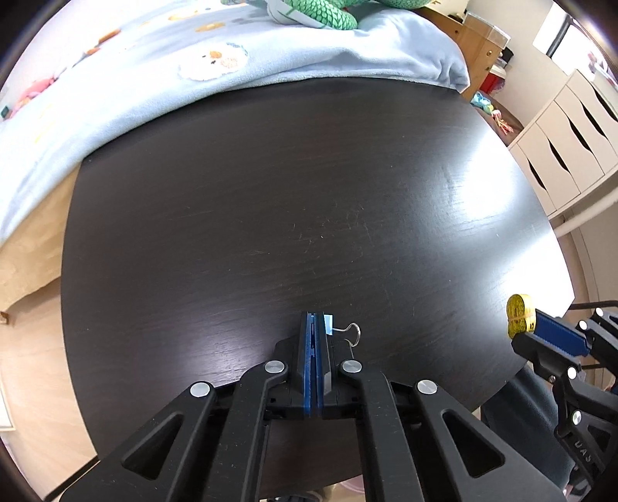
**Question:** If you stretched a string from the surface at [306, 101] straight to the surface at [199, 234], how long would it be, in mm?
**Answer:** 181 millimetres

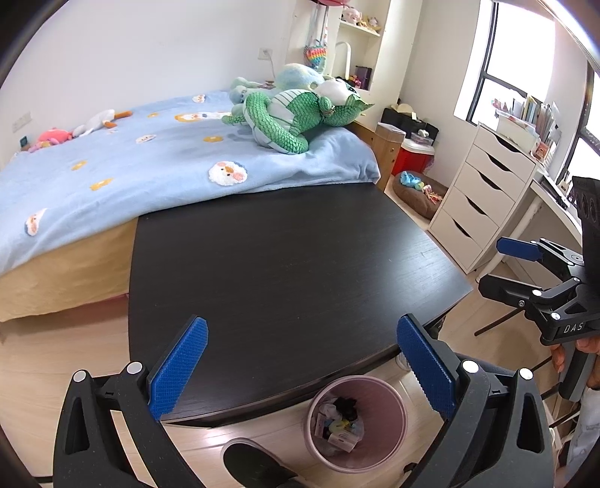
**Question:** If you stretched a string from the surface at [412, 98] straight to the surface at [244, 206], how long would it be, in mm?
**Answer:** 1851 millimetres

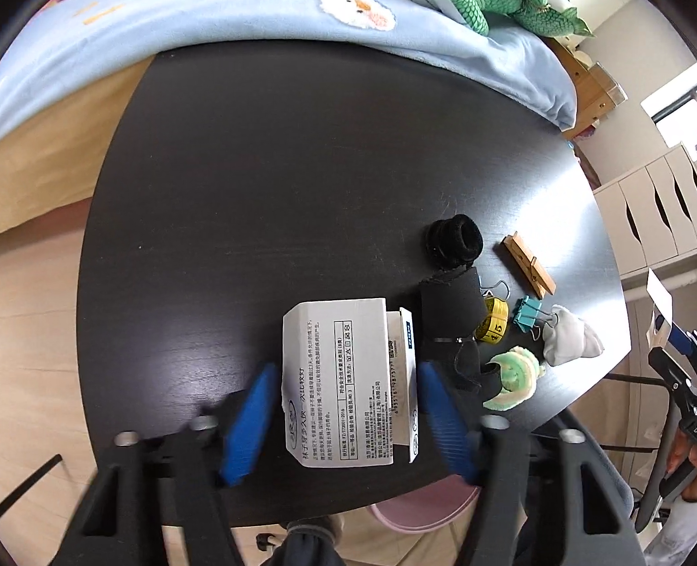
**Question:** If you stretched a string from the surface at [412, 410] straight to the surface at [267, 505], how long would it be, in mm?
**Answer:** 93 millimetres

